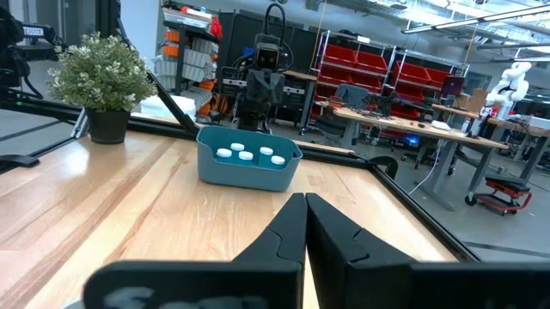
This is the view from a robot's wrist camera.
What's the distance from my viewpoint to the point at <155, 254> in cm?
32.5
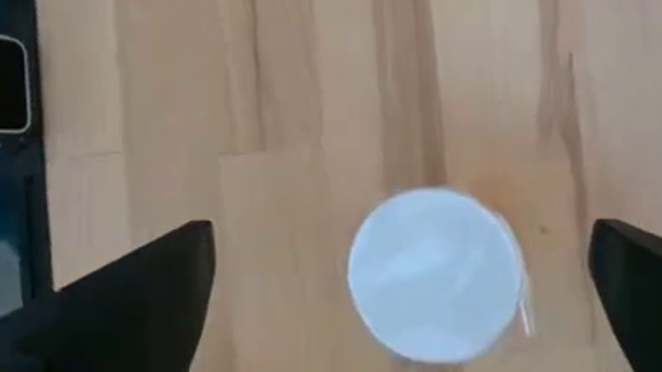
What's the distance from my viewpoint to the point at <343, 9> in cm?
21.5
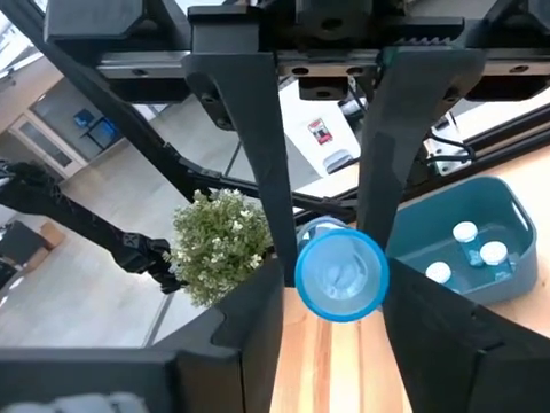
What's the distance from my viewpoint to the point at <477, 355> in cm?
5.6
